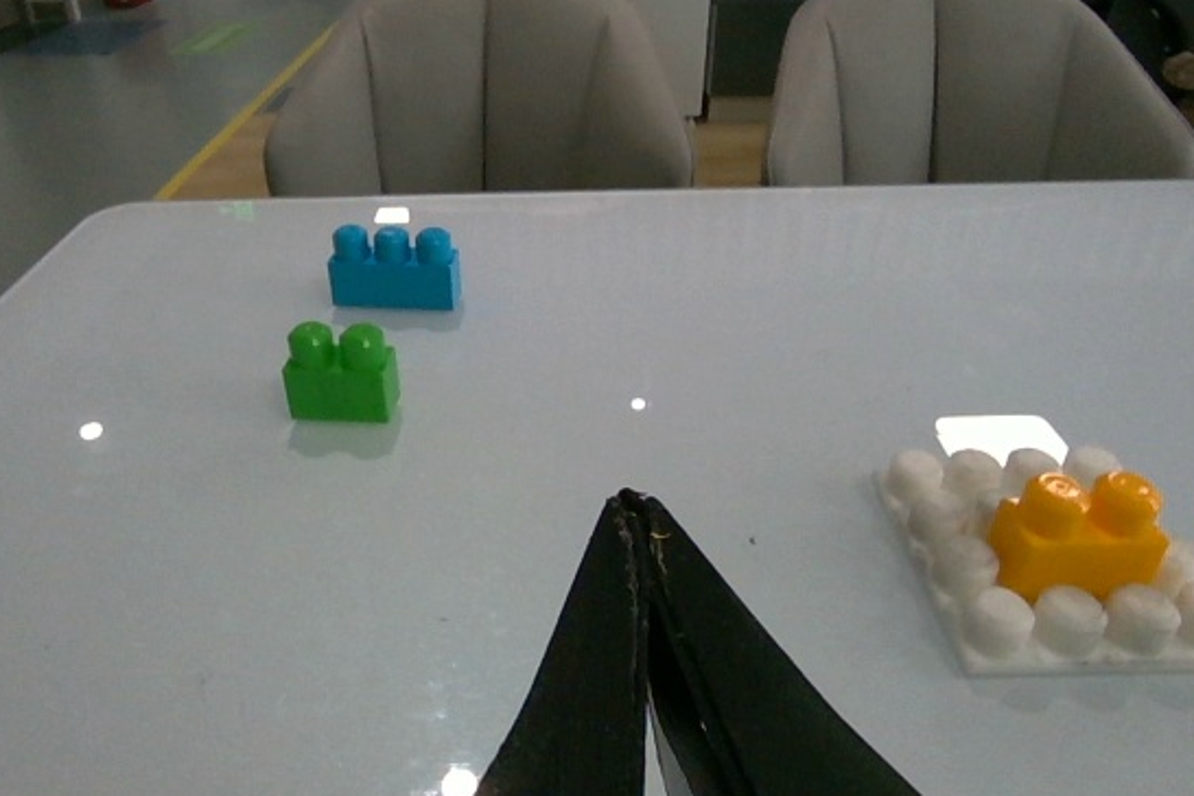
The longest side of the blue brick at (407, 276) is approximately 9.8 centimeters.
The estimated depth of the blue brick at (407, 276) from the camera is 64.9 centimeters.
distance from the yellow block at (1096, 541) to the blue brick at (407, 276) is roughly 45.2 centimeters
To grasp the blue brick at (407, 276), the gripper must open about 6.0 centimeters.
